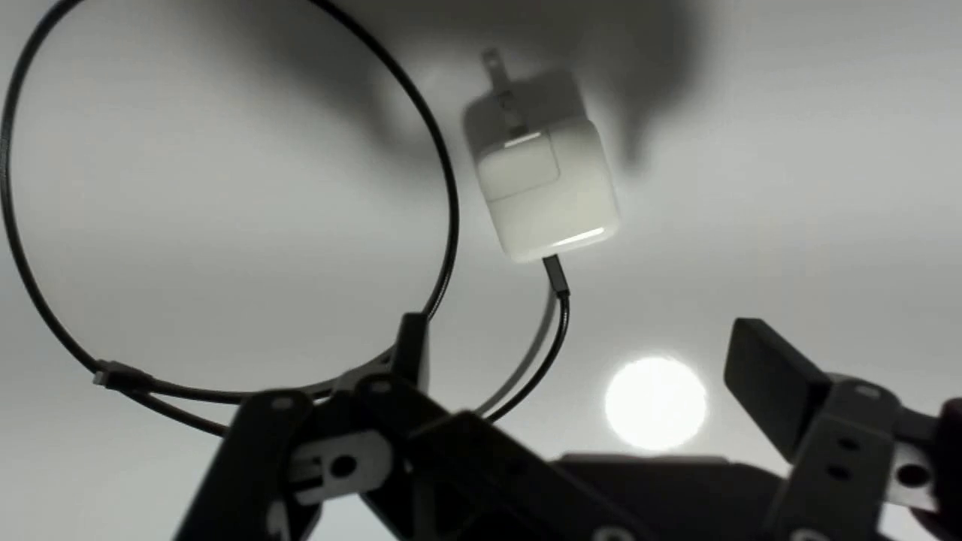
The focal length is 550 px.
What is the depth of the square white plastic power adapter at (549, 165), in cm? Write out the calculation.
True size ~ 4.7 cm
Endpoints: (480, 186), (602, 151)
Apparent size = sqrt((602 - 480)**2 + (186 - 151)**2) = 127 px
Distance = focal length * true size / apparent size = 550 * 4.7 / 127 = 20.4 cm
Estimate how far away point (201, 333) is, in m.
0.264
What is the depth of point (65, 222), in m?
0.249
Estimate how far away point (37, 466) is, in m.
0.297
